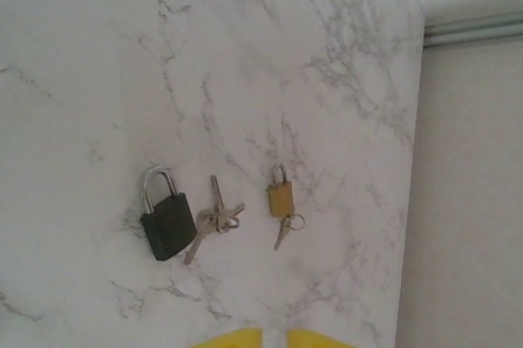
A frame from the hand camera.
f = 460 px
The object referred to as the small black padlock located at column 168, row 223 is roughly 2.0 inches long.
The direct distance between the brass padlock located at column 279, row 191 and the small black padlock located at column 168, row 223 works out to 5.2 inches.
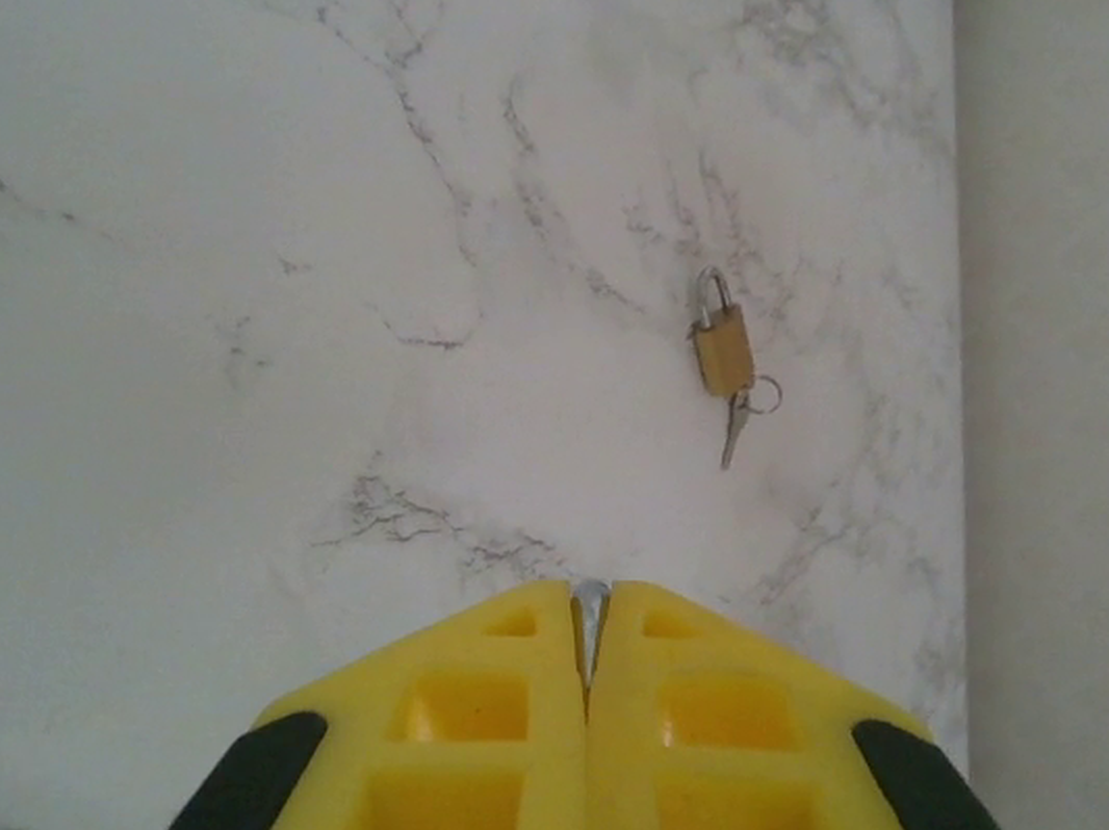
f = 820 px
The object referred to as the brass padlock located at column 718, row 329 is roughly 1.7 inches long.
The direct distance between the key located at column 737, row 400 and the brass padlock located at column 718, row 329 works out to 1.5 inches.
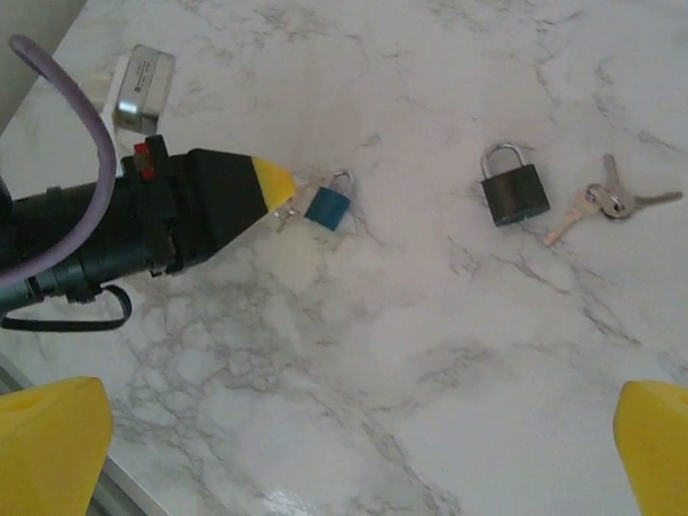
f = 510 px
The direct distance between the dark padlock located at column 516, row 195 and the key located at column 587, row 201 works out to 1.5 inches.
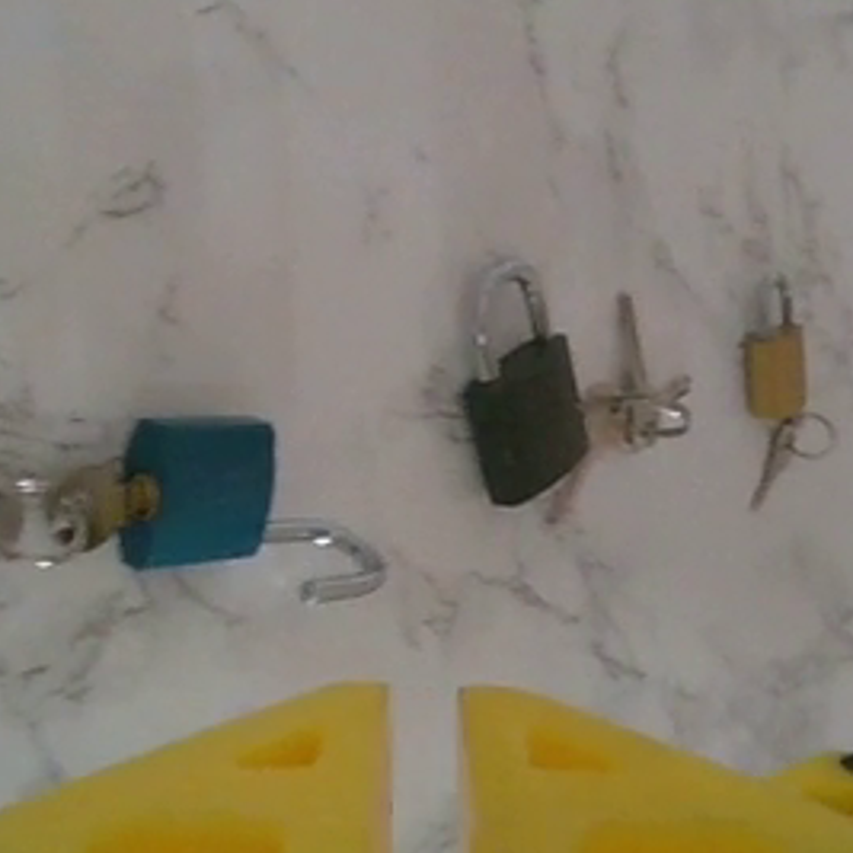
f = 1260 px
The direct distance between the brass padlock located at column 777, row 353 and the blue padlock located at column 209, row 464 works out to 8.7 inches.
